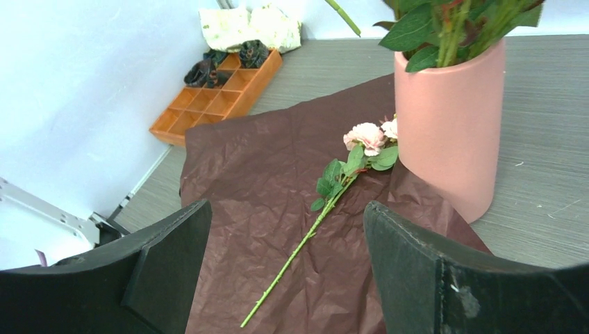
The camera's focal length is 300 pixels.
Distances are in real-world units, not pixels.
point (525,106) to point (391,157) dist = 9 inches
point (422,287) → point (47,29) length = 34 inches
camera range to point (422,287) = 3 inches
true distance point (63,21) to point (262,298) = 29 inches
